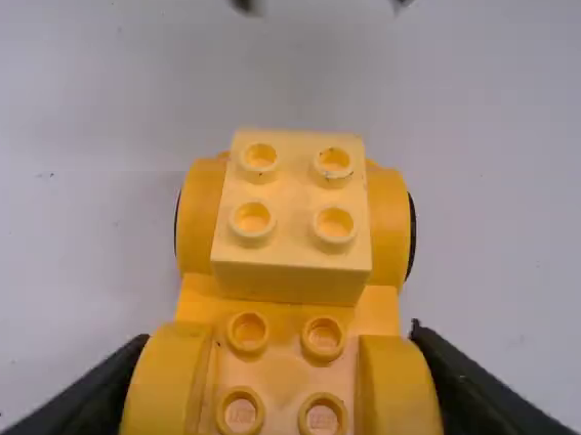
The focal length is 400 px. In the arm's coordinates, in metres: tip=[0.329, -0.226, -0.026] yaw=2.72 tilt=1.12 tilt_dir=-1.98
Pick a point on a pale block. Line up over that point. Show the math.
Pale block: at (293, 196)
Going straight down, the gripper lands at: (282, 352)
Error right in the image ≈ 0.003 m
Error up in the image ≈ 0.024 m
Image right, in the arm's axes = (cos(yaw), sin(yaw)) = (cos(2.72), sin(2.72)) = (-0.912, 0.409)
Image up, in the arm's axes = (-sin(yaw), cos(yaw)) = (-0.409, -0.912)
Move = error right × image right + error up × image up = 0.003 × (-0.912, 0.409) + 0.024 × (-0.409, -0.912) = (-0.013, -0.021) m
New position = tip + move = (0.329, -0.226) + (-0.013, -0.021) = (0.316, -0.247) m
Length of the move = √((-0.013)² + (-0.021)²) = 0.025 m
Lined up to begin with (within 0.02 m)? 0.025 ≥ 0.02, so no
